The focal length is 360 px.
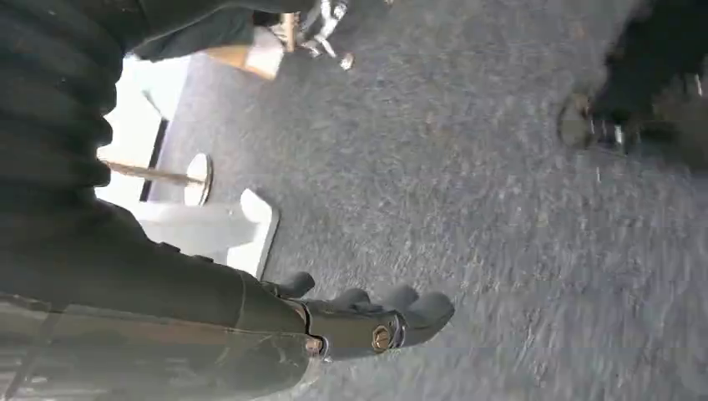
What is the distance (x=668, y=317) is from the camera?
1.251 feet

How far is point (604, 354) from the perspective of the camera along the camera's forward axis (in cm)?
42.2

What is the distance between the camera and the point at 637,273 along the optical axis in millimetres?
405

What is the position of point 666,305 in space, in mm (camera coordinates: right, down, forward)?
(334, 109, 383)

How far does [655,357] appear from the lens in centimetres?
38.6

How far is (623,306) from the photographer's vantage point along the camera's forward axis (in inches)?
16.25

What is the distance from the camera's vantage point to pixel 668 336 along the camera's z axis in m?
0.38

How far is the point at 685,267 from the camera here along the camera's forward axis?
1.232 feet

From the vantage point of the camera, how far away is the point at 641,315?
0.40m

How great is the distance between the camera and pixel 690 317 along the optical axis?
36.9 centimetres
